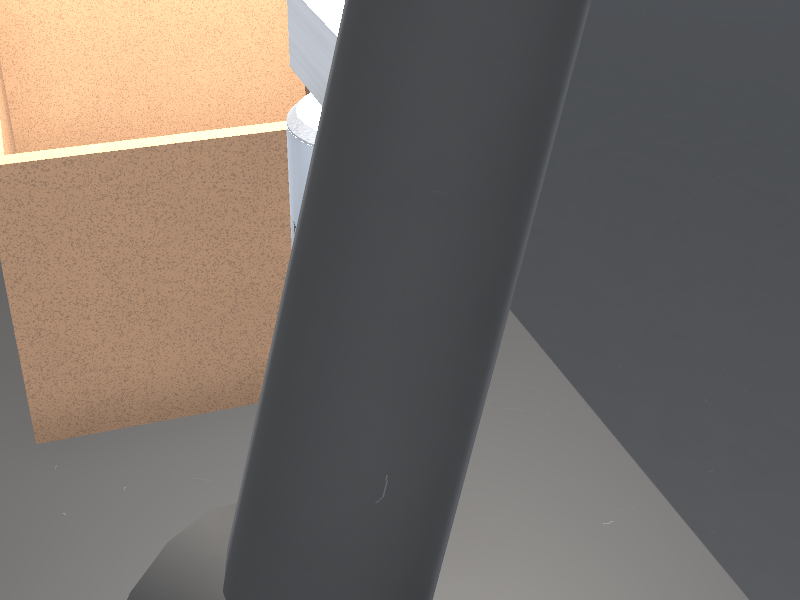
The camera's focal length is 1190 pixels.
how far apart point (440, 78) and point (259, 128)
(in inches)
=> Around 14.3 inches.
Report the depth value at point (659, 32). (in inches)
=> Around 157.0 inches.
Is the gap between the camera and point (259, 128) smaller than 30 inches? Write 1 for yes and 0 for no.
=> 1
